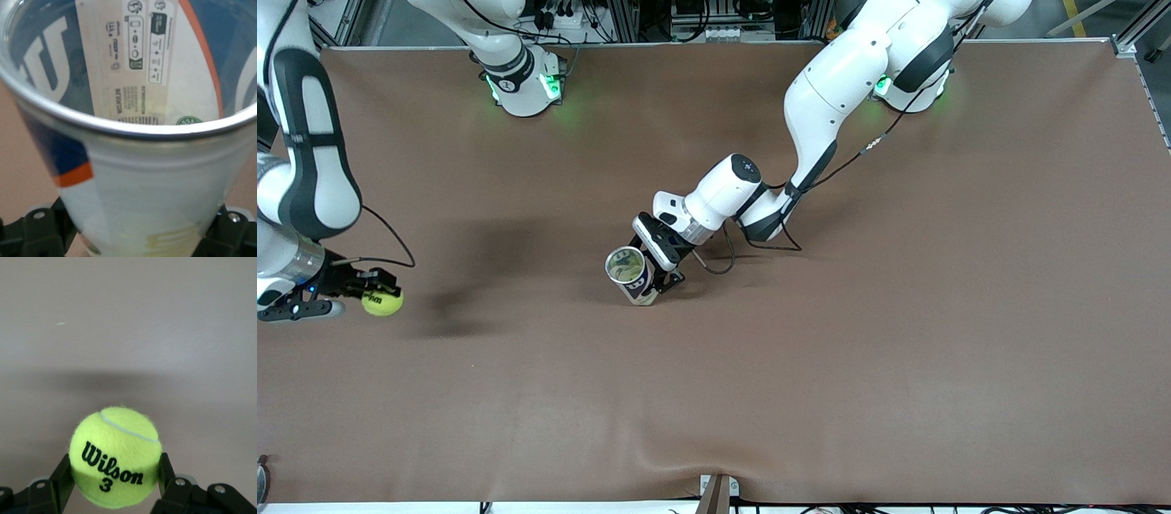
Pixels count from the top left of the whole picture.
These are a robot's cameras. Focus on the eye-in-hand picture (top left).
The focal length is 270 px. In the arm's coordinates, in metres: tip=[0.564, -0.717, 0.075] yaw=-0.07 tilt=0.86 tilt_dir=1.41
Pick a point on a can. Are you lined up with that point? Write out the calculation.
Can: at (144, 102)
Spot straight below the gripper: (140, 238)
Error right in the image ≈ -0.003 m
Error up in the image ≈ 0.037 m
Image right, in the arm's axes = (cos(yaw), sin(yaw)) = (cos(-0.07), sin(-0.07)) = (0.998, -0.070)
Image up, in the arm's axes = (-sin(yaw), cos(yaw)) = (0.070, 0.998)
Move = error right × image right + error up × image up = -0.003 × (0.998, -0.070) + 0.037 × (0.070, 0.998) = (0.000, 0.037) m
New position = tip + move = (0.564, -0.717) + (0.000, 0.037) = (0.564, -0.680) m
Distance to move = √(0.000² + 0.037²) = 0.037 m
Lined up (within 0.02 m)? 0.037 ≥ 0.02, so no
